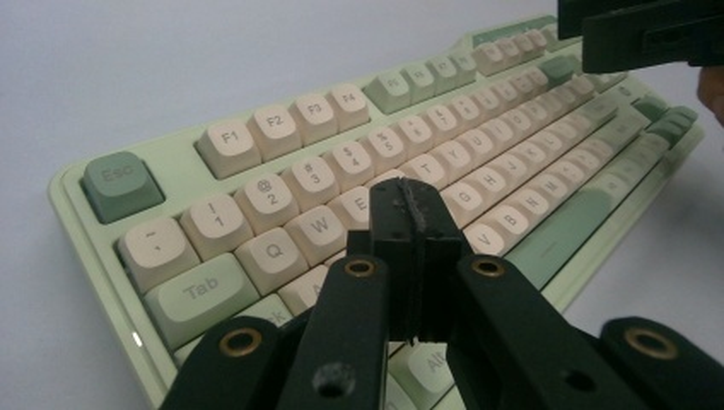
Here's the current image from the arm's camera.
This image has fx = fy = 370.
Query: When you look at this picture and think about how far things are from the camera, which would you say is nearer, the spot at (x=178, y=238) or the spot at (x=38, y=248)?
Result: The spot at (x=178, y=238)
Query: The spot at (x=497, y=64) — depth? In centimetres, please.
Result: Approx. 22.4 centimeters
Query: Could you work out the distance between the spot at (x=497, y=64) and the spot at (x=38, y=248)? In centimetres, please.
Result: Approx. 24.1 centimeters
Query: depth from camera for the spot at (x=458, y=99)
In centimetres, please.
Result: Approx. 18.9 centimeters
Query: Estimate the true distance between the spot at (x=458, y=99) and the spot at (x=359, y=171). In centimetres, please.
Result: Approx. 7.8 centimeters
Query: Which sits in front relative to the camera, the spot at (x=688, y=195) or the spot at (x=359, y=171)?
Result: The spot at (x=359, y=171)
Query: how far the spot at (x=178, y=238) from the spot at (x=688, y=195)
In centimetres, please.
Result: Approx. 31.7 centimeters
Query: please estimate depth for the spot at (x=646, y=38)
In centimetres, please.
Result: Approx. 14.6 centimeters
